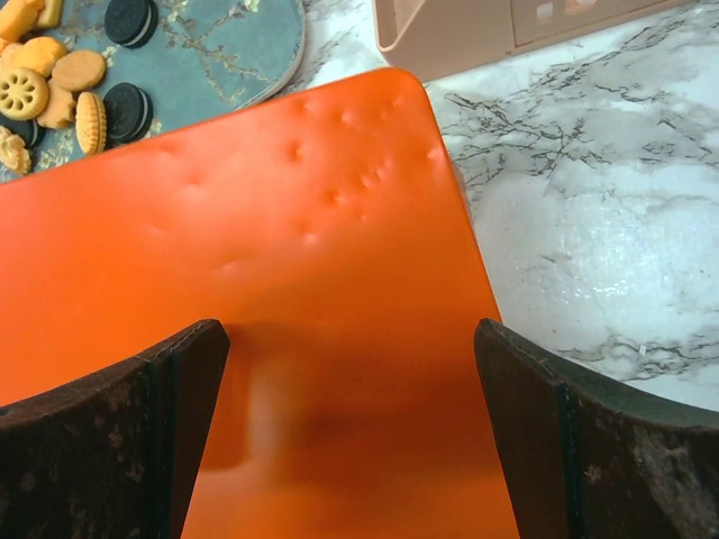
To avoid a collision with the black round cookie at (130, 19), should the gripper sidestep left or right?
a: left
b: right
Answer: b
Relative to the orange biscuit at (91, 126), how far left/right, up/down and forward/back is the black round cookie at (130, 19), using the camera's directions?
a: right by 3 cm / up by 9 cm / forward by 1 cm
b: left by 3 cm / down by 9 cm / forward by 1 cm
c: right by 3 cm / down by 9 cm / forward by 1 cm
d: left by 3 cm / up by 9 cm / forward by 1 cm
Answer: a
